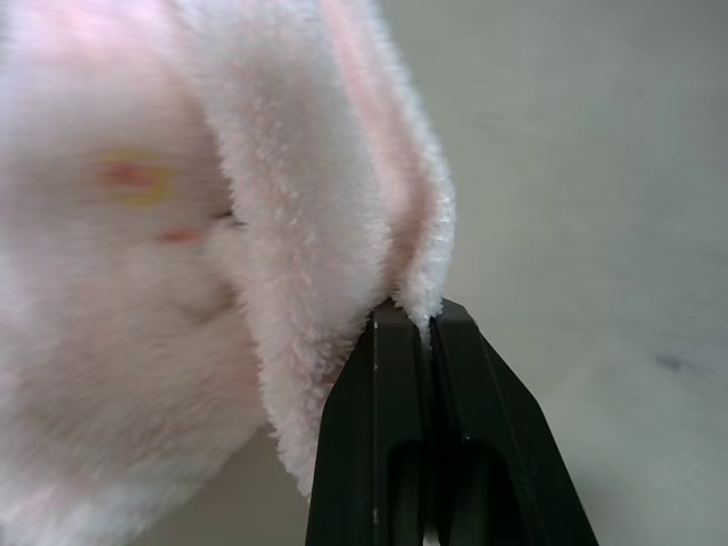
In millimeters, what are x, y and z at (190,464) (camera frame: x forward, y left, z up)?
(97, 38, -41)

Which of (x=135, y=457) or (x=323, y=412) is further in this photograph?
(x=135, y=457)

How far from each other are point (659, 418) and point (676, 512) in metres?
0.018

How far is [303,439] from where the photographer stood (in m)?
0.082

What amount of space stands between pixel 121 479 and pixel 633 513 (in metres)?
0.105

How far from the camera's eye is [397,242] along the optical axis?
8.5 centimetres

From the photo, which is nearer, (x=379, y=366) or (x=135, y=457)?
(x=379, y=366)

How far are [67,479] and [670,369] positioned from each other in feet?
0.427

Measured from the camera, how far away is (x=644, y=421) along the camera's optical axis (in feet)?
0.294

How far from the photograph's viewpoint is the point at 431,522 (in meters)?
0.071

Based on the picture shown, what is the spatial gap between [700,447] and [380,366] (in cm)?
7.1

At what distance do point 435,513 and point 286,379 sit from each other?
3.5 cm

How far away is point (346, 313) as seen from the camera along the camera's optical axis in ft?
0.270

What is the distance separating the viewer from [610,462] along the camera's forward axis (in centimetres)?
8.6

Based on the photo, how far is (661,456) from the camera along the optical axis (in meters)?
0.088

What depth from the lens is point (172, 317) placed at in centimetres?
10.6

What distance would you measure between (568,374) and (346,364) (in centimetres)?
4.6

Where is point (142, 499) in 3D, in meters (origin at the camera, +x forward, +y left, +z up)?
(0.096, 0.048, -0.049)

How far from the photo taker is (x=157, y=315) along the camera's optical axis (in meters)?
0.108

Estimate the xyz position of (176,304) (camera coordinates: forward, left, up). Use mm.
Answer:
(107, 45, -7)
